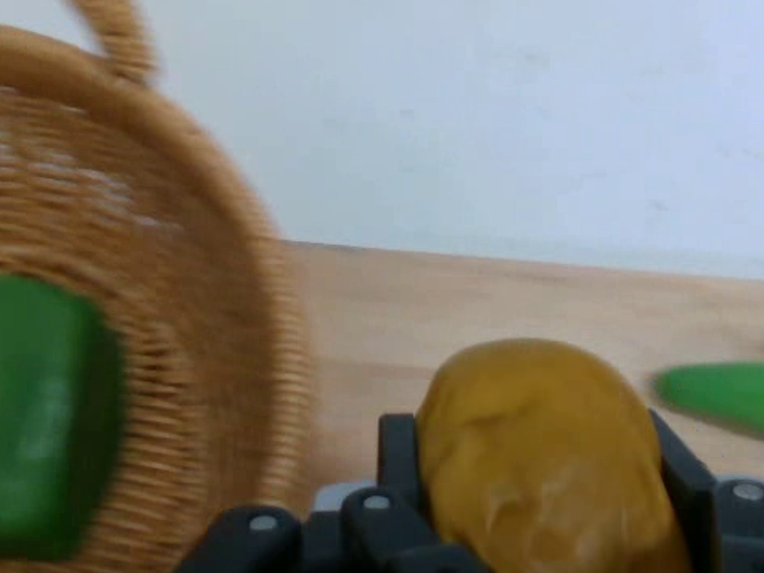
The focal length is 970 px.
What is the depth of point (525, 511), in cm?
15.0
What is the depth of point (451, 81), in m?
0.388
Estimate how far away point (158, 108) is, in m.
0.288
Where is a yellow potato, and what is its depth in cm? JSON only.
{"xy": [539, 443], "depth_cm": 15.8}
